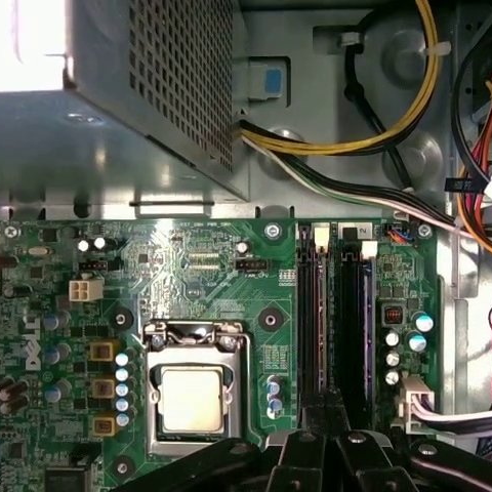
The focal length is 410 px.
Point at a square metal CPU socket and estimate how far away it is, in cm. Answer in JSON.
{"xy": [190, 407], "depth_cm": 19.3}
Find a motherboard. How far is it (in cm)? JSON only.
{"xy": [137, 342], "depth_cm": 20.0}
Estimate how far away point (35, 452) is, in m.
0.20
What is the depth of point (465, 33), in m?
0.20
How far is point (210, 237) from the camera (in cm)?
19.9
